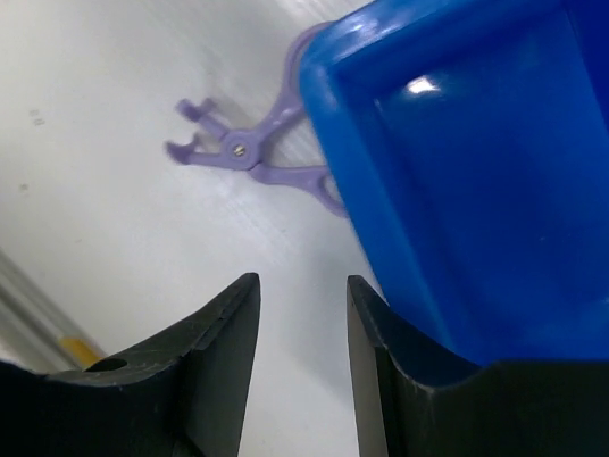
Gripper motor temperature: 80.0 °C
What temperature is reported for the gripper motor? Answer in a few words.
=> 80.0 °C
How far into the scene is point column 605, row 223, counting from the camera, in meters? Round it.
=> About 0.18 meters
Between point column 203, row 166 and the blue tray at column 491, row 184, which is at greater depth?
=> Point column 203, row 166
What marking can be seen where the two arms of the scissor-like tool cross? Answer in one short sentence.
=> There is a small, round, shiny pivot there.
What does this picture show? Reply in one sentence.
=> A gripper's two black fingers reach over a pale surface where a purple scissor-like tool lies partly hidden by a blue plastic container.
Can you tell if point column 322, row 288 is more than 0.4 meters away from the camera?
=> No
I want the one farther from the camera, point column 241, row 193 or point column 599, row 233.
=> Point column 241, row 193
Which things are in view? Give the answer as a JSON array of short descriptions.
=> ["blue plastic container", "purple scissor-like tool", "two black gripper fingers", "pale surface"]
